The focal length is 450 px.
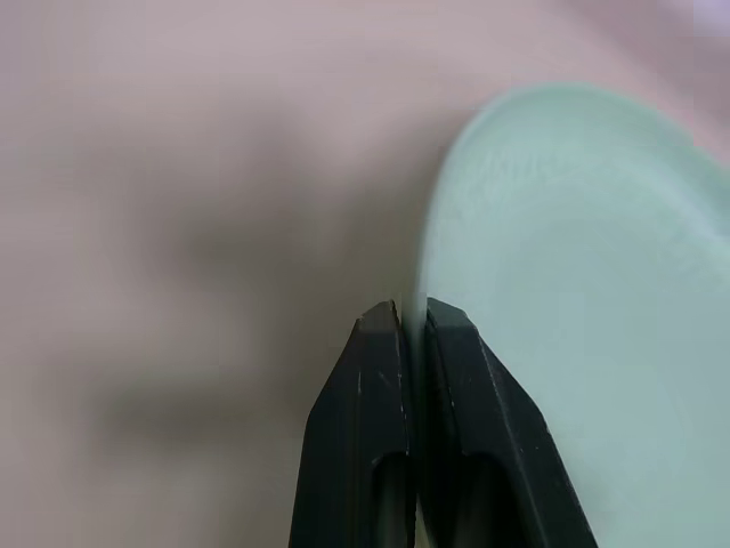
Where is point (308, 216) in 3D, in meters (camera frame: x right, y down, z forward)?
(-0.016, -0.017, 0.133)

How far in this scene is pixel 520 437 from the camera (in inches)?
2.48

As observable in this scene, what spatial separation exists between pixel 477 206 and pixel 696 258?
113mm

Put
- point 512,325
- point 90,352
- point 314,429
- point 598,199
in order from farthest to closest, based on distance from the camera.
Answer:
point 598,199
point 512,325
point 90,352
point 314,429

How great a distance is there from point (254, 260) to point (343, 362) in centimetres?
5.7

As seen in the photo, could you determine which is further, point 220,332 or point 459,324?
point 220,332

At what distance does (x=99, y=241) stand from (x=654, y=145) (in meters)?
0.192

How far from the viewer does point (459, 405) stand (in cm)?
6.5

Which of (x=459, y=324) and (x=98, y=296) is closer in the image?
(x=459, y=324)

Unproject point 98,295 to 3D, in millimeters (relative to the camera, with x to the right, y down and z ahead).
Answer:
(-61, 5, 103)

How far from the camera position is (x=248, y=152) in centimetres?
13.6

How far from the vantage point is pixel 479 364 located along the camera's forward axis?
7.2cm

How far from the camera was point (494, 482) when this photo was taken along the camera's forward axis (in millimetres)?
61

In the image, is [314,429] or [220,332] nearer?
[314,429]

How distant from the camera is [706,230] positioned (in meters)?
0.184

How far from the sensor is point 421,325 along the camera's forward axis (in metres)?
0.086

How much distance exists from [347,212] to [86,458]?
0.290 ft

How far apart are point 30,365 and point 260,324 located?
4.8 cm

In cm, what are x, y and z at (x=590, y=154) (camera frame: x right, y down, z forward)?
(8.2, -4.3, 16.3)

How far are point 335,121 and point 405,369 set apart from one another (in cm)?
10.7

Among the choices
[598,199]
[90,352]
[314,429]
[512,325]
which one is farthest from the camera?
[598,199]

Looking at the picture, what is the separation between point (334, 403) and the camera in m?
0.067

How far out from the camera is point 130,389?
0.095 metres
